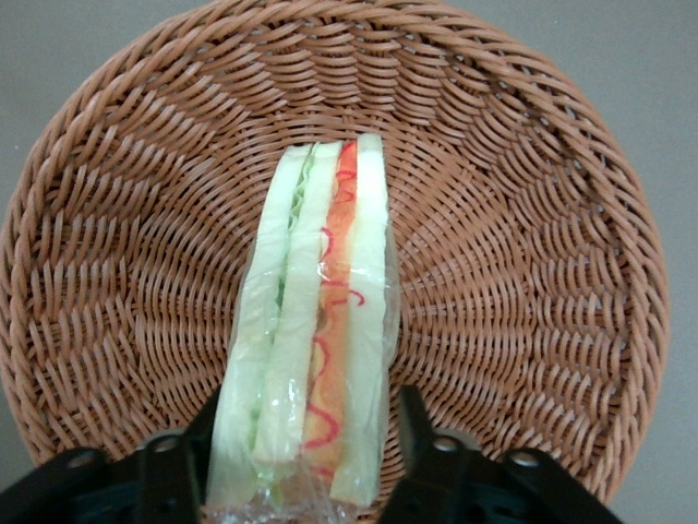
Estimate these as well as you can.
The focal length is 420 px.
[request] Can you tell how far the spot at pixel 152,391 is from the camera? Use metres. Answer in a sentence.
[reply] The range from the camera to the spot at pixel 152,391 is 0.237 m.
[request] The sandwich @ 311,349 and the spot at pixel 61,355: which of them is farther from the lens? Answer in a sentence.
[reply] Given the sandwich @ 311,349 and the spot at pixel 61,355, the farther one from the lens is the spot at pixel 61,355.
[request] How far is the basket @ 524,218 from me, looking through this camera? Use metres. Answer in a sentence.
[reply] The estimated depth of the basket @ 524,218 from the camera is 0.213 m.
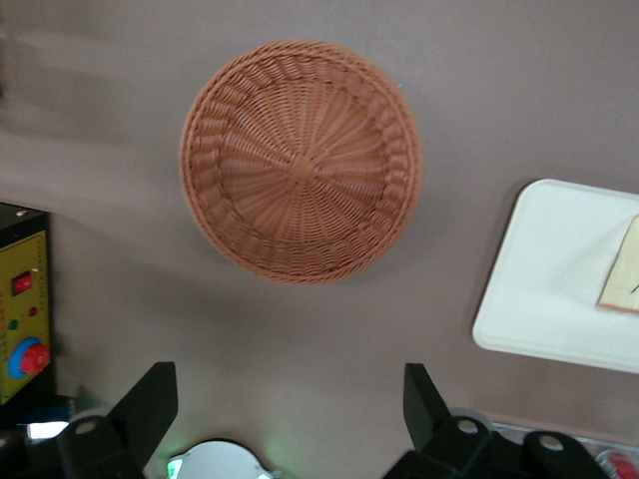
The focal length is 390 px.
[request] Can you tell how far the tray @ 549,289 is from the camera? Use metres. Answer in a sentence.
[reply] The range from the camera to the tray @ 549,289 is 0.565 m.
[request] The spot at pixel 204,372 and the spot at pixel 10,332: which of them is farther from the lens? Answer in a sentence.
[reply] Given the spot at pixel 204,372 and the spot at pixel 10,332, the farther one from the lens is the spot at pixel 204,372.
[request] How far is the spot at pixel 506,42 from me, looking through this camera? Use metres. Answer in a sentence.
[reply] The estimated depth of the spot at pixel 506,42 from the camera is 0.461 m.
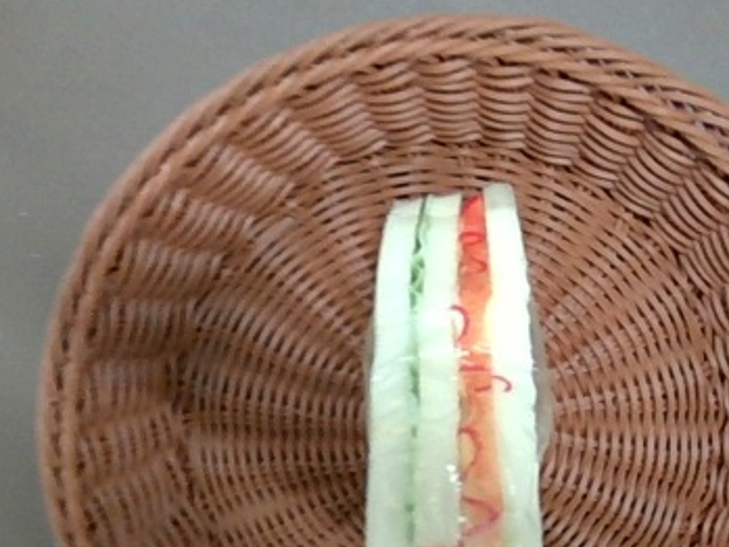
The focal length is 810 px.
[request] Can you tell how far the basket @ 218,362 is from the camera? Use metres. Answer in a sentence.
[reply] The range from the camera to the basket @ 218,362 is 0.327 m.
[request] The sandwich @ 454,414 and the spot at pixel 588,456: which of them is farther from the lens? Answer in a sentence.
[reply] Given the sandwich @ 454,414 and the spot at pixel 588,456, the farther one from the lens is the spot at pixel 588,456.
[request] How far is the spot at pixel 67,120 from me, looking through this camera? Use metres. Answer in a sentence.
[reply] The estimated depth of the spot at pixel 67,120 from the camera is 0.342 m.
